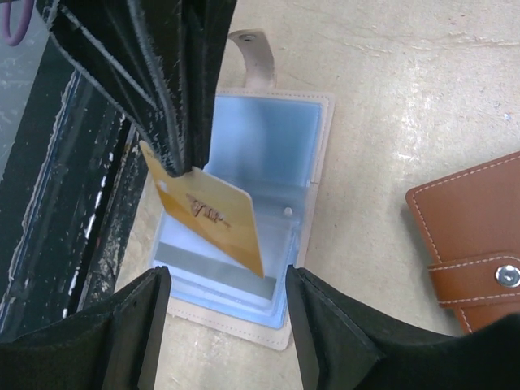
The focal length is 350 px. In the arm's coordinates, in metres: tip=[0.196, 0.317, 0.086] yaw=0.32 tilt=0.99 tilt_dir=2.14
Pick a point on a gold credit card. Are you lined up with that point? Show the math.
Gold credit card: at (214, 215)
Spot straight below the gripper: (245, 260)
Gap right in the image ≈ -0.012 m
Gap up in the image ≈ 0.021 m
Image right, in the arm's axes = (cos(yaw), sin(yaw)) = (cos(0.32), sin(0.32)) = (0.949, 0.315)
Image up, in the arm's axes = (-sin(yaw), cos(yaw)) = (-0.315, 0.949)
Move = gap right × image right + gap up × image up = -0.012 × (0.949, 0.315) + 0.021 × (-0.315, 0.949) = (-0.018, 0.016) m
Goal = tip + move = (0.196, 0.317) + (-0.018, 0.016) = (0.178, 0.333) m
Distance to move = √((-0.018)² + 0.016²) = 0.024 m
Lined up (within 0.02 m)? 0.024 ≥ 0.02, so no
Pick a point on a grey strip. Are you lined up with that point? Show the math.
Grey strip: at (218, 272)
Spot straight below the gripper: (245, 260)
Gap right in the image ≈ -0.033 m
Gap up in the image ≈ -0.009 m
Image right, in the arm's axes = (cos(yaw), sin(yaw)) = (cos(0.32), sin(0.32)) = (0.949, 0.315)
Image up, in the arm's axes = (-sin(yaw), cos(yaw)) = (-0.315, 0.949)
Move = gap right × image right + gap up × image up = -0.033 × (0.949, 0.315) + (-0.009) × (-0.315, 0.949) = (-0.028, -0.019) m
Goal = tip + move = (0.196, 0.317) + (-0.028, -0.019) = (0.168, 0.298) m
Distance to move = √((-0.028)² + (-0.019)²) = 0.034 m
Lined up (within 0.02 m)? 0.034 ≥ 0.02, so no
